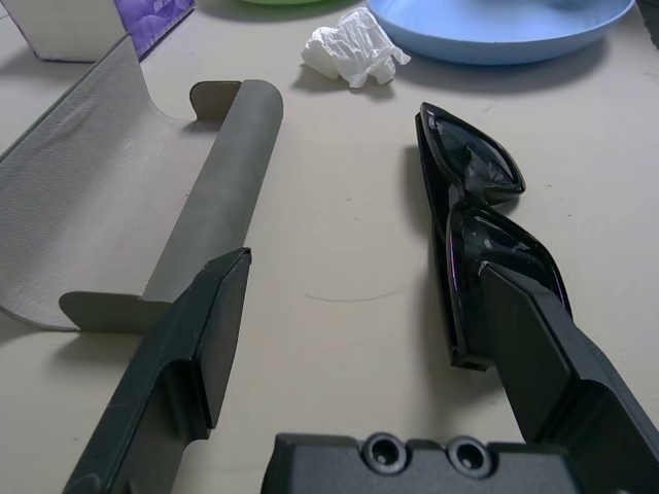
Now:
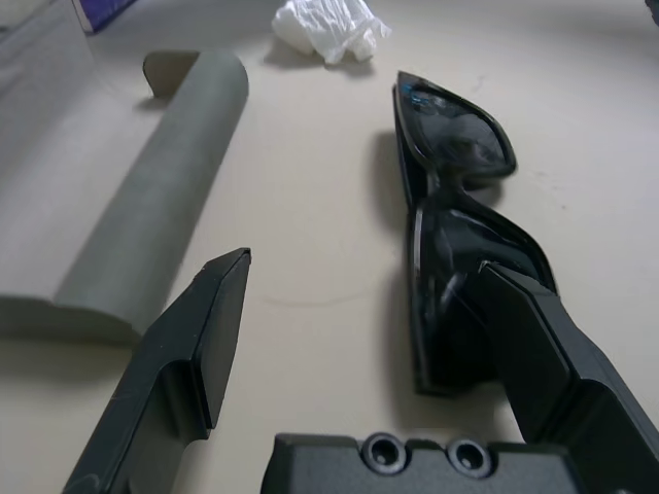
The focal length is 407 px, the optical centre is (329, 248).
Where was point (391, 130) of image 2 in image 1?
[415, 147]
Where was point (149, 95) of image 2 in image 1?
[194, 118]
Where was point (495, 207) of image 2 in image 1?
[510, 215]
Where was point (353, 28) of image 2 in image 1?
[375, 56]
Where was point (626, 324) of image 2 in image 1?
[627, 316]
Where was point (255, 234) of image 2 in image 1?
[300, 239]
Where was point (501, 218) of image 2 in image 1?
[515, 225]
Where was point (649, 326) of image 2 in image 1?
[647, 318]
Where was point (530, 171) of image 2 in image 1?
[539, 183]
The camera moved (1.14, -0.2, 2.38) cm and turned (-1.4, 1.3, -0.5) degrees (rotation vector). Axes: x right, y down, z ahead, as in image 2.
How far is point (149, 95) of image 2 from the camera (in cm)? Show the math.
In image 1: (194, 118)
Lens distortion: small
With the camera's turn undone = (194, 118) rotated by (1.4, -1.3, 0.5) degrees = (184, 105)
Disparity in x = 184 - 149 = 35 px
Pixels from centre = 184 - 329 = -145 px
Depth = (focal length * move right - pixels from centre * move ahead) / disparity = (407 * 1.14 - (-145) * 2.38) / 35 = (463.98 - (-345.1)) / 35 = 809.08 / 35 = 23.1 cm
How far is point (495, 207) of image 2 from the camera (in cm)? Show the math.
In image 1: (510, 215)
Lens distortion: small
With the camera's turn undone = (510, 215) rotated by (1.4, -1.3, 0.5) degrees = (500, 207)
Disparity in x = 500 - 495 = 5 px, too small to triangulate
Depth: about 17.7 cm
